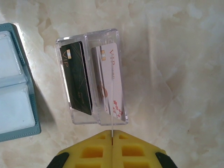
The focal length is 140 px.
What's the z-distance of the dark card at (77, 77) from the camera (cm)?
about 16.7 centimeters
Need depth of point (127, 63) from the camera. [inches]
about 8.0 inches
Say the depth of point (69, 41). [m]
about 0.172 meters
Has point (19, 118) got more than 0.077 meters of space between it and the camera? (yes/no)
yes
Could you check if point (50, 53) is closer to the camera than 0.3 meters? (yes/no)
yes
